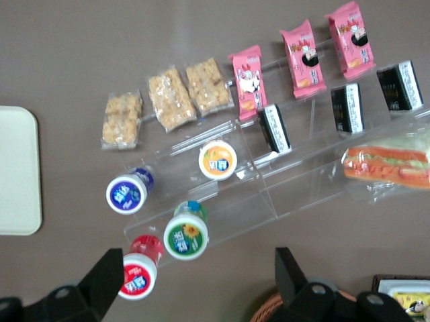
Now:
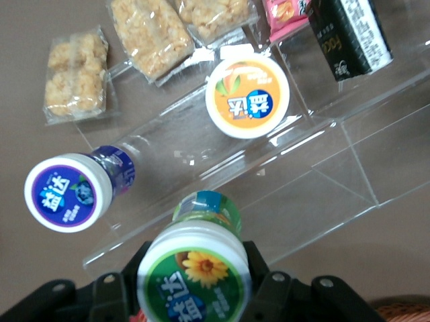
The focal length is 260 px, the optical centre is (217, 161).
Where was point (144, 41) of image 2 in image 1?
[166, 106]
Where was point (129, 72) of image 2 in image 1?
[152, 119]
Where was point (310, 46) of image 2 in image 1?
hidden
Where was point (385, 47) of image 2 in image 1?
[286, 142]
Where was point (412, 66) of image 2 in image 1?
[324, 138]
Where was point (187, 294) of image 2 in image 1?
[183, 239]
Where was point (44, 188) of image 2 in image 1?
[116, 190]
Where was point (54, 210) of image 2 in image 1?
[119, 201]
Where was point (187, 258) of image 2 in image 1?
[185, 226]
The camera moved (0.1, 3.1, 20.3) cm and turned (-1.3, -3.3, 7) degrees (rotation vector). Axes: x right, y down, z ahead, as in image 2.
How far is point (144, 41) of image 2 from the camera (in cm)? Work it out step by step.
In image 1: (166, 106)
Lens distortion: small
Corrected for the turn = (166, 106) rotated by (1.3, 3.3, -7) degrees = (175, 106)
Disparity in y = 106 − 41 = 65 px
Pixels from centre = 106 − 161 = -55 px
Depth = (focal length × move down − pixels from centre × move ahead) ÷ disparity = (260 × 3.1 − (-55) × 20.3) ÷ 65 = (806 − (-1116.5)) ÷ 65 = 1922.5 ÷ 65 = 29.6 cm
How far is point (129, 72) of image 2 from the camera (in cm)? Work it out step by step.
In image 1: (152, 119)
Lens distortion: small
Corrected for the turn = (152, 119) rotated by (1.3, 3.3, -7) degrees = (163, 121)
Disparity in y = 121 − 72 = 49 px
Pixels from centre = 121 − 161 = -40 px
Depth = (focal length × move down − pixels from centre × move ahead) ÷ disparity = (260 × 3.1 − (-40) × 20.3) ÷ 49 = (806 − (-812)) ÷ 49 = 1618 ÷ 49 = 33.0 cm
